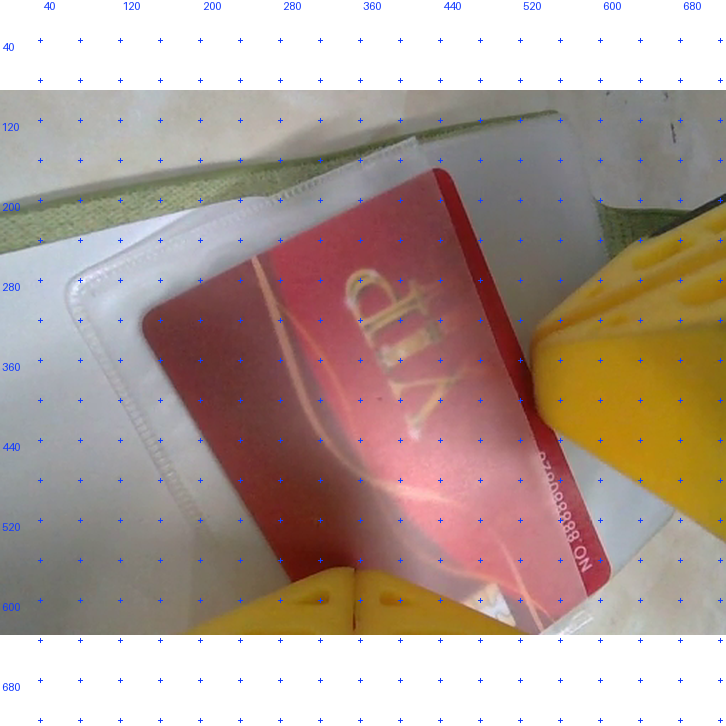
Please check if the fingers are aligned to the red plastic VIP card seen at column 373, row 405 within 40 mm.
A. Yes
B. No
A
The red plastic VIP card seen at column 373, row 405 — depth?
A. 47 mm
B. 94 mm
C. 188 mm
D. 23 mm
B
